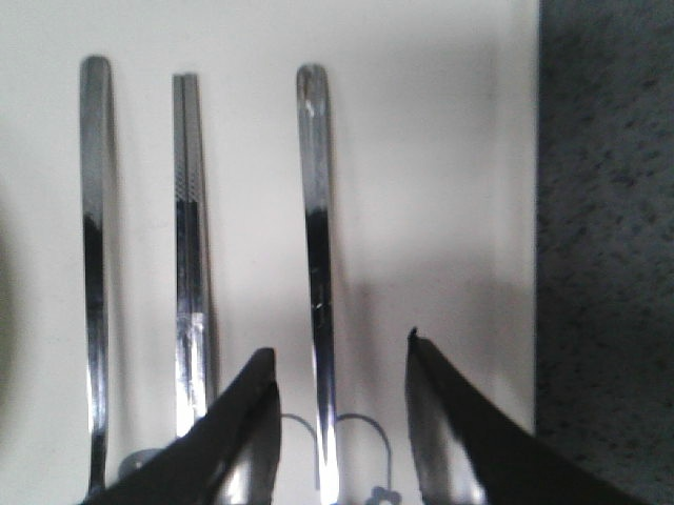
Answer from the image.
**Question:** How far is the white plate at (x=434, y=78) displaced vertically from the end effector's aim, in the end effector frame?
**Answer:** Up: 6.1 centimetres.

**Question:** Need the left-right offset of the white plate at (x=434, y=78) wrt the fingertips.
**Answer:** Right: 2.7 centimetres.

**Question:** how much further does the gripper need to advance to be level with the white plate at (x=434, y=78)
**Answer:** 7.0 centimetres.

